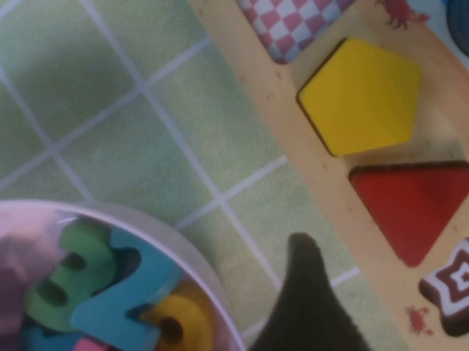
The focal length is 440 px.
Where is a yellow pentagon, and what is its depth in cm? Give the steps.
Pixel: (360, 93)
Opposite edges: (336, 157), (382, 49)
Apparent span = sqrt((382 - 336)^2 + (157 - 49)^2) = 117 px
Actual span ≈ 3.7 cm
Distance = focal length * actual span / apparent span = 440 * 3.7 / 117 = 13.9 cm
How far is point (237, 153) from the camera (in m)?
0.159
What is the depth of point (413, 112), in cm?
14.3
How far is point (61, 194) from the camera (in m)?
0.168
